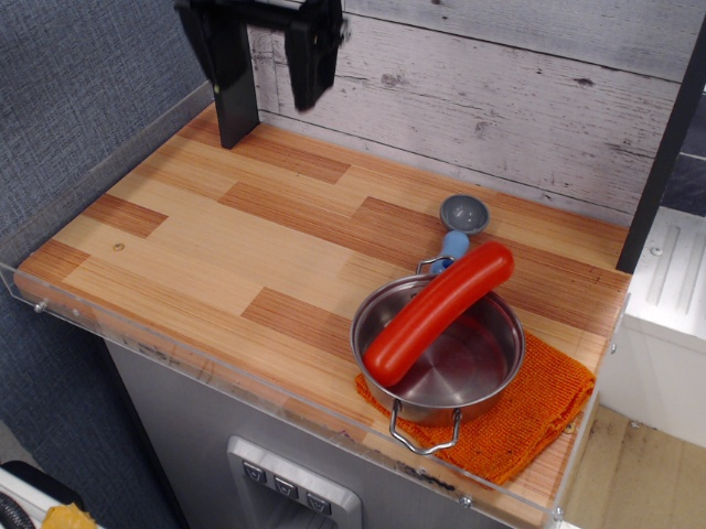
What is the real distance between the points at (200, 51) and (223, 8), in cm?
2.8
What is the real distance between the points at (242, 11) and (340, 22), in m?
0.05
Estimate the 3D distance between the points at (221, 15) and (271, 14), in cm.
3.3
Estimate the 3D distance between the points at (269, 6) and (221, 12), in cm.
2.8
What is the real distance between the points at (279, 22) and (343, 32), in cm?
3.3
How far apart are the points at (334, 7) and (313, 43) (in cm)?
1.9
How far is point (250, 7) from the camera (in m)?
0.33
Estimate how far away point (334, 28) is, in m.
0.31
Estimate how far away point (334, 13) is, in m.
0.31
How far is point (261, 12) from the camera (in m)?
0.33
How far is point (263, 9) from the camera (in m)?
0.33
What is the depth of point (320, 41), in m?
0.32
